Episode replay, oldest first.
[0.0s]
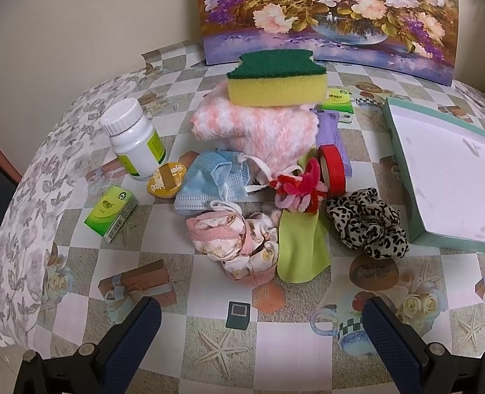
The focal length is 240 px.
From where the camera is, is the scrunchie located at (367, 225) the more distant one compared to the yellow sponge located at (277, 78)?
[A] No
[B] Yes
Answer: B
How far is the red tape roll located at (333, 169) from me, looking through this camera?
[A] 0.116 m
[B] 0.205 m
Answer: B
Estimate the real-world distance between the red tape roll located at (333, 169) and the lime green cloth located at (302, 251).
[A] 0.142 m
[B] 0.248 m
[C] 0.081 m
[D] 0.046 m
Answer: C
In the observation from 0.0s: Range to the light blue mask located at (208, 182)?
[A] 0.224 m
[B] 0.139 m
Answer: A
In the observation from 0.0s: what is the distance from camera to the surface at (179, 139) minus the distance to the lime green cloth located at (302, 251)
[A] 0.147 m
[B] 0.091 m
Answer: A
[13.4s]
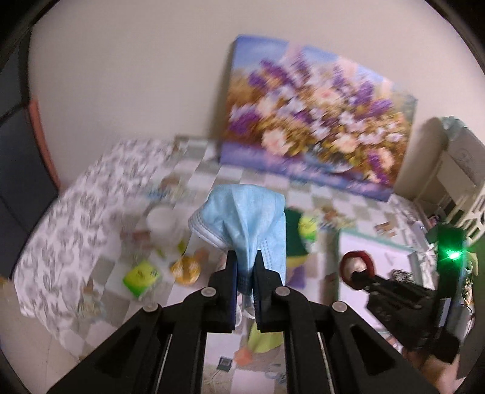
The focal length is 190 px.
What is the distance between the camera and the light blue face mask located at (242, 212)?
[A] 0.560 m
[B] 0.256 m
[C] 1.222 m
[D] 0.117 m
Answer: D
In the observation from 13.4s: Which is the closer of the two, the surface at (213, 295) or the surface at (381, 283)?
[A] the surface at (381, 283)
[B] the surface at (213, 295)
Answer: B
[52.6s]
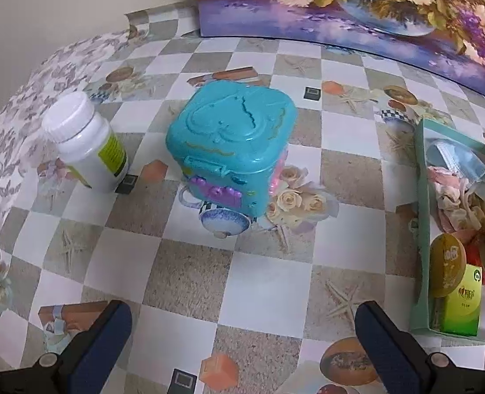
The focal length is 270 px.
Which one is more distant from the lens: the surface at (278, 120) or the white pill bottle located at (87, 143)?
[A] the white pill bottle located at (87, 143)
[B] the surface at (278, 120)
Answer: A
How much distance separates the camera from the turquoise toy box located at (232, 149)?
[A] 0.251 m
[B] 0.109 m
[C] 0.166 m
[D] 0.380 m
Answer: C
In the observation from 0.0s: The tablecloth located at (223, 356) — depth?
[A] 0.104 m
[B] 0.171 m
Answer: B
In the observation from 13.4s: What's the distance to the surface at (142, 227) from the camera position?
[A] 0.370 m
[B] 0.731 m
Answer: A
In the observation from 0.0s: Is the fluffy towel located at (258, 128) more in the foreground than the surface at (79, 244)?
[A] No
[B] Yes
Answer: B
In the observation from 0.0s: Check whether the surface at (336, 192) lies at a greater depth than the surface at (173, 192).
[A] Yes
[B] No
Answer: B
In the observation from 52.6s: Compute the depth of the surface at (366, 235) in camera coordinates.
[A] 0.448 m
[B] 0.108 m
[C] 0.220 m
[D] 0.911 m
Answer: C
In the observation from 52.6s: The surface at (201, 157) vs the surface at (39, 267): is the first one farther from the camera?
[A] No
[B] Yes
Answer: A
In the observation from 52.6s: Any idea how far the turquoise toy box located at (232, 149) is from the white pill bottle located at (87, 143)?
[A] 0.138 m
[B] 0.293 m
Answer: A
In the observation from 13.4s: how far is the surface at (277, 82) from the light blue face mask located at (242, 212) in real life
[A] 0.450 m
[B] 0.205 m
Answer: A
